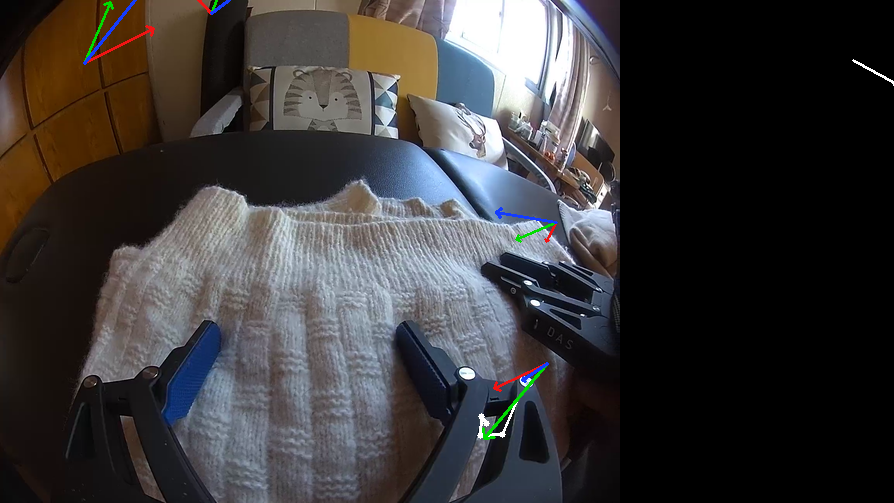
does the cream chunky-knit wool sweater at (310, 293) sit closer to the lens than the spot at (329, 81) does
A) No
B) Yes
B
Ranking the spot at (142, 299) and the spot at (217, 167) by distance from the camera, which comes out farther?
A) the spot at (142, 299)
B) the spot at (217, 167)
B
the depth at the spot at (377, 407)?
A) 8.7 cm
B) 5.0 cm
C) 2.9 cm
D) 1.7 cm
A
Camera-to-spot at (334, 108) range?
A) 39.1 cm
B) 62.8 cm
B
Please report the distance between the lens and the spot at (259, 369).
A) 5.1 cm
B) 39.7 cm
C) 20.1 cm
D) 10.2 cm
D
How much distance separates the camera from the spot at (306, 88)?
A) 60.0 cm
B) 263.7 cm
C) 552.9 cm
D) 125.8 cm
A
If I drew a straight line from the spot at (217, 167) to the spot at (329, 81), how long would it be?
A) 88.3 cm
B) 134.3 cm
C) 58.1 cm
C
